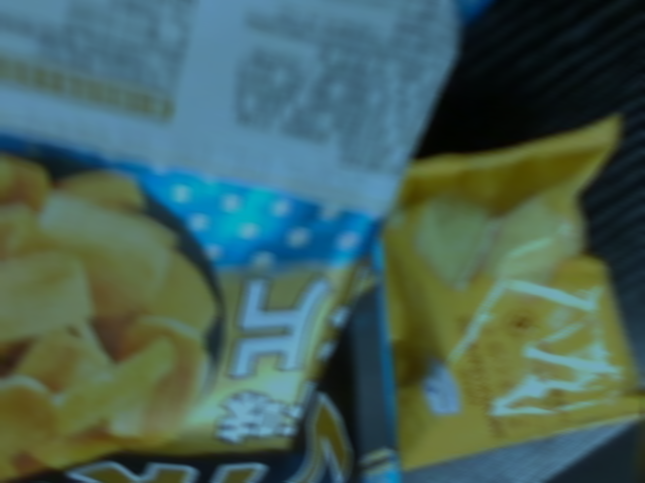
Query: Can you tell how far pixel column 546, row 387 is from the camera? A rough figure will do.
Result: Approx. 21 cm.
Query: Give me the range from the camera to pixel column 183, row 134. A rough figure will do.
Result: Approx. 17 cm.
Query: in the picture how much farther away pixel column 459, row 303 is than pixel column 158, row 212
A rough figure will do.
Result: Approx. 3 cm.
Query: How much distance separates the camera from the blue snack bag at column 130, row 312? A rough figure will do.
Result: Approx. 18 cm.
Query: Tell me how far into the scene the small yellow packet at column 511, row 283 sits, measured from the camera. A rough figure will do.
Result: Approx. 20 cm.
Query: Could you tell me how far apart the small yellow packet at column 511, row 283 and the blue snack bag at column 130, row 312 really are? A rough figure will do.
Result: Approx. 9 cm.
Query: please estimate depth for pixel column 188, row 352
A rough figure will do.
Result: Approx. 18 cm.
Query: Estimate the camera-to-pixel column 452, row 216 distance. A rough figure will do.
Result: Approx. 20 cm.
